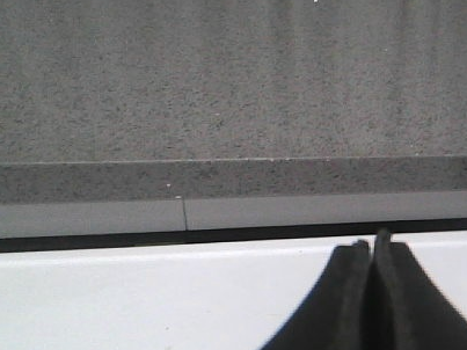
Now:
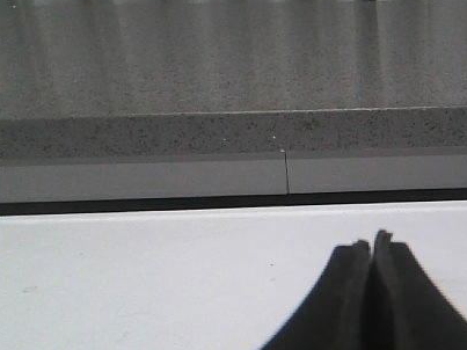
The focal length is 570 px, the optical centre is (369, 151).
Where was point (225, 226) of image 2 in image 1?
[117, 276]
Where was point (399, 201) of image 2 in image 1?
[301, 237]
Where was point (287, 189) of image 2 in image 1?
[184, 226]
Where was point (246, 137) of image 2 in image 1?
[137, 185]
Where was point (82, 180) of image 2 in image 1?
out of view
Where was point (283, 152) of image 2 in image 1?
[179, 198]
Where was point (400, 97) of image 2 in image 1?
[304, 140]
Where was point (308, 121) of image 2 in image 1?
[206, 170]
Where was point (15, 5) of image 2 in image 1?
out of view
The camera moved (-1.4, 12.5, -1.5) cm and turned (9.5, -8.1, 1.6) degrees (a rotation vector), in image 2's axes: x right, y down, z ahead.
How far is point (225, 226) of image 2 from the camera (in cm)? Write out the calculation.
In image 1: (117, 276)
Lens distortion: small
Corrected for the turn = (117, 276) rotated by (-9.5, 8.1, -1.6) degrees = (203, 377)
Shift in y = 377 - 226 = 151 px
Pixels from centre = 377 - 151 = 226 px
Depth = (focal length · move down - pixels from centre · move ahead) / shift = (570 · 12.5 - 226 · (-1.5)) / 151 = (7125 - (-339)) / 151 = 7464 / 151 = 49.4 cm
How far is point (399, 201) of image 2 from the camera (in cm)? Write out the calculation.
In image 1: (301, 237)
Lens distortion: small
Corrected for the turn = (301, 237) rotated by (-9.5, 8.1, -1.6) degrees = (385, 337)
Shift in y = 337 - 201 = 136 px
Pixels from centre = 337 - 151 = 186 px
Depth = (focal length · move down - pixels from centre · move ahead) / shift = (570 · 12.5 - 186 · (-1.5)) / 136 = (7125 - (-279)) / 136 = 7404 / 136 = 54.4 cm
